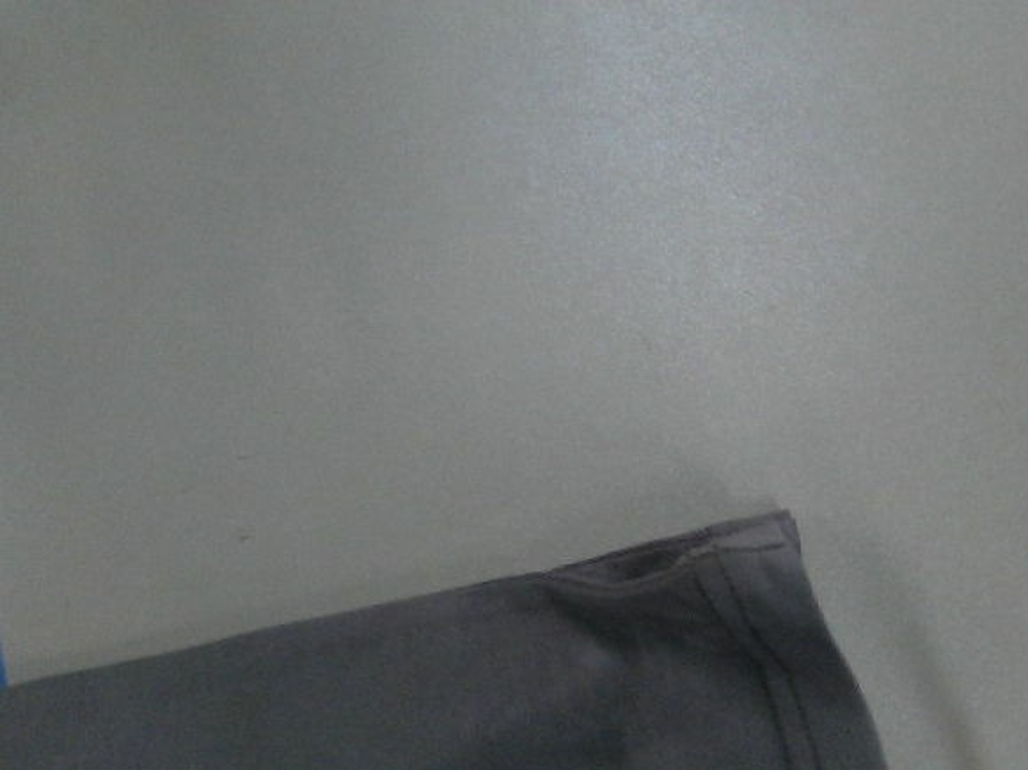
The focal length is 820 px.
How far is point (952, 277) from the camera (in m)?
0.215
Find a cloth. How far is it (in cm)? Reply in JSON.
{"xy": [648, 696], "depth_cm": 19.5}
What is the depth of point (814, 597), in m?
0.201
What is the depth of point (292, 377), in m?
0.222
